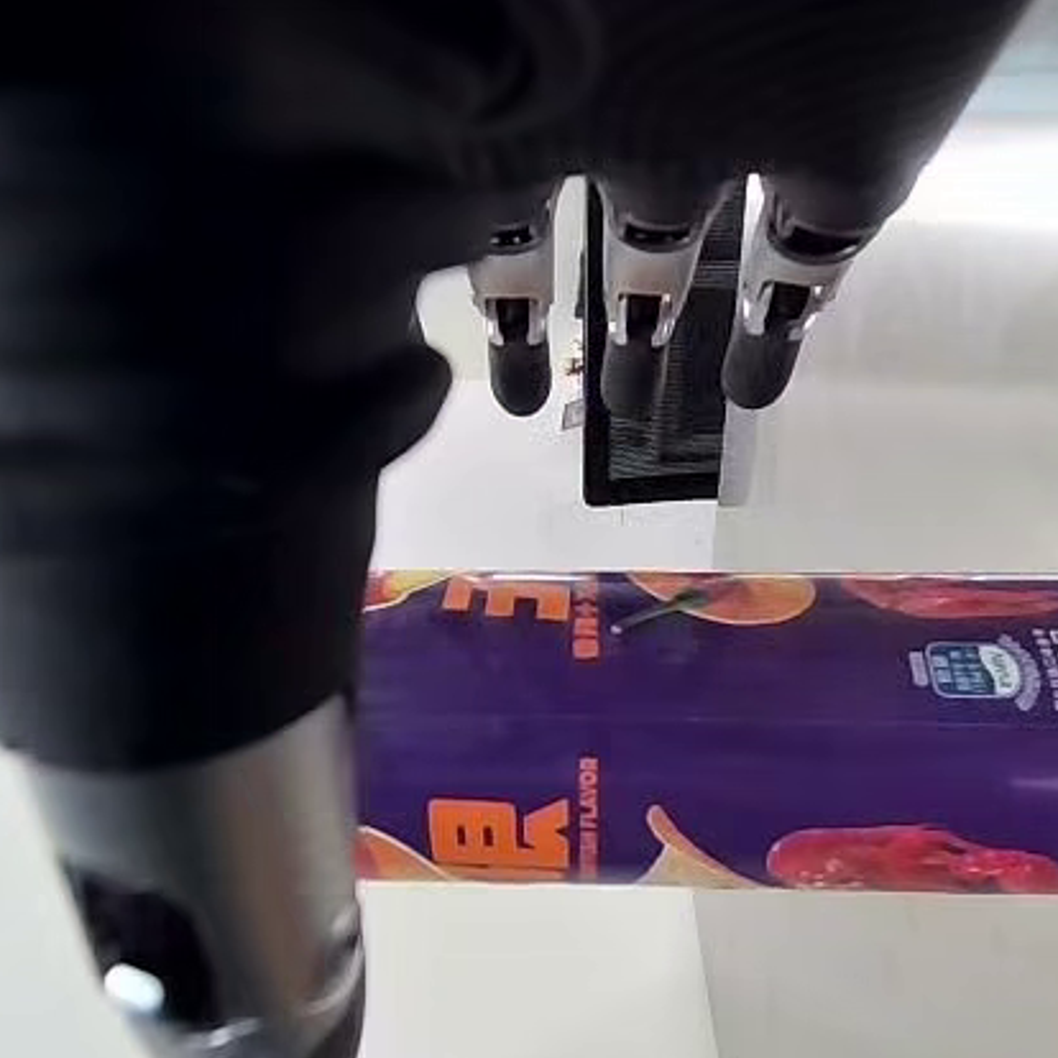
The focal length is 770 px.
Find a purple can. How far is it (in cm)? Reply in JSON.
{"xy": [622, 729], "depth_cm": 13.5}
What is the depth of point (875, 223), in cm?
10.7
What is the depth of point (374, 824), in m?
0.141
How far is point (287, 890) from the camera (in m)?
0.074
